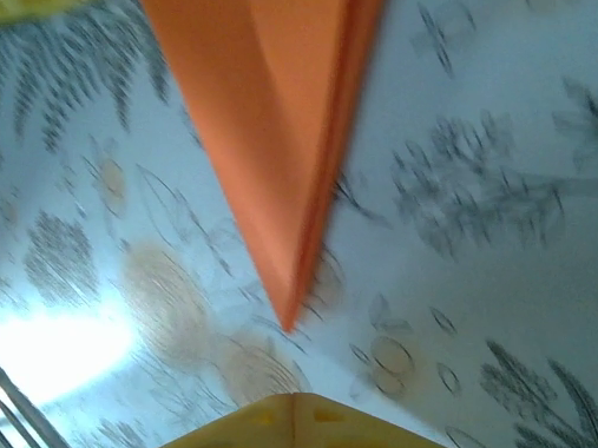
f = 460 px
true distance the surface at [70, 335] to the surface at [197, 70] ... 13.0 cm
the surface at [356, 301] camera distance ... 9.9 cm
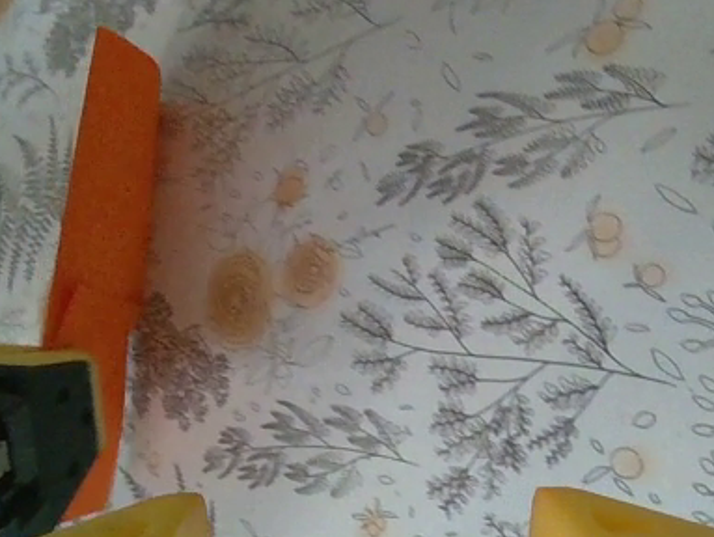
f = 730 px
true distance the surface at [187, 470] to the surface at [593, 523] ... 27.6 cm
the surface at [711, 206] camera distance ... 20.3 cm
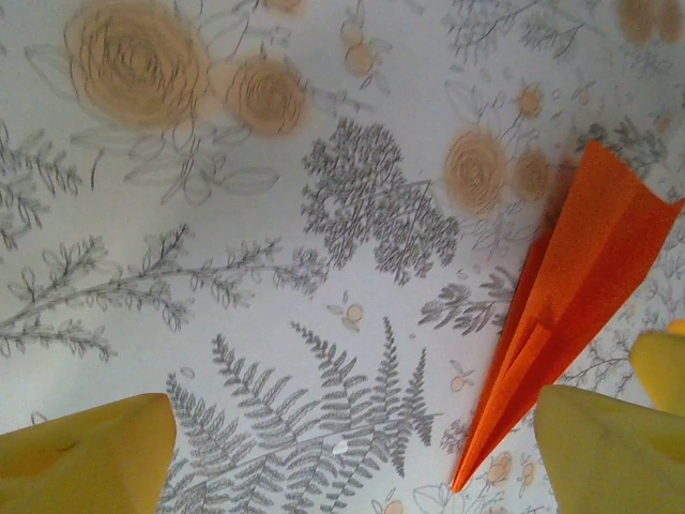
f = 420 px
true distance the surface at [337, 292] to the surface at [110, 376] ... 8.5 cm
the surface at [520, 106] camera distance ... 21.3 cm
